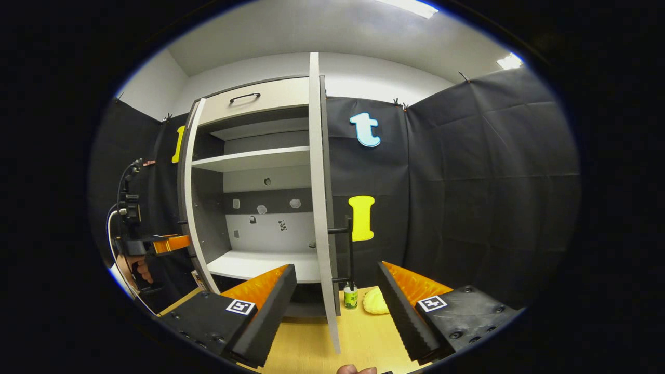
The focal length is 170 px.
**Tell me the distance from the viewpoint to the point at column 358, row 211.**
about 0.966 metres

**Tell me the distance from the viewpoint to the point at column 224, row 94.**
about 0.388 metres

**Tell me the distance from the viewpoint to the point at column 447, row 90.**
about 0.633 metres

